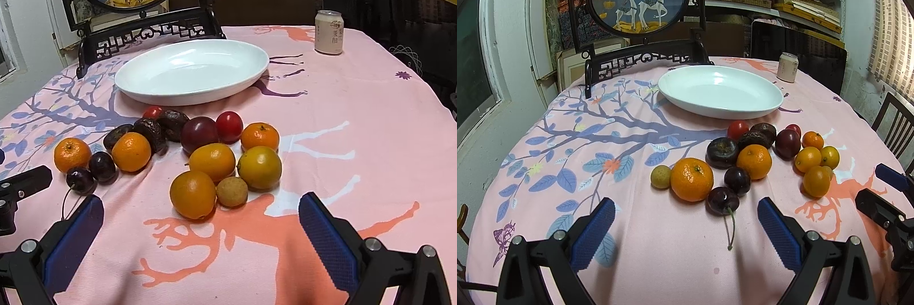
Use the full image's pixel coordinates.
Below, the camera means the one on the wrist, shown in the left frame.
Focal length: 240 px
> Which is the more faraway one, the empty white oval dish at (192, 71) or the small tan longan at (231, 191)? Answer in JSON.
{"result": "empty white oval dish"}
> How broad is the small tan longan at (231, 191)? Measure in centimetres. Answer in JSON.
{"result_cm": 2.5}
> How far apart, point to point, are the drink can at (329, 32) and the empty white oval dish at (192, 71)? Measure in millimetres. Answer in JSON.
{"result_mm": 294}
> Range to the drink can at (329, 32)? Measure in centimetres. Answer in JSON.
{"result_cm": 40.1}
